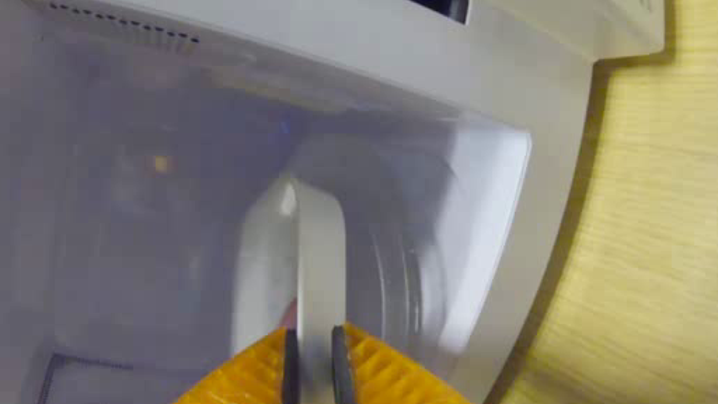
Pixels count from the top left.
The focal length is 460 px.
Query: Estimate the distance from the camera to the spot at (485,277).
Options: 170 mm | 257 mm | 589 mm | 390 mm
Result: 170 mm
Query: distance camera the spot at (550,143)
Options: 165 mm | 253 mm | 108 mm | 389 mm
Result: 165 mm
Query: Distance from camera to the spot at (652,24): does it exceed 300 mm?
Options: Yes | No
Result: No
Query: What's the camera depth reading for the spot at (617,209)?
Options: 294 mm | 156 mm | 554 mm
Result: 156 mm
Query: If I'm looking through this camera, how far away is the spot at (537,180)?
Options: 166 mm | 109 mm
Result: 166 mm
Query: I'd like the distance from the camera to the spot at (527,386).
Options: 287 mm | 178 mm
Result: 178 mm
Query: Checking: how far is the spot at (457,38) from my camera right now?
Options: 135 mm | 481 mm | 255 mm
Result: 135 mm
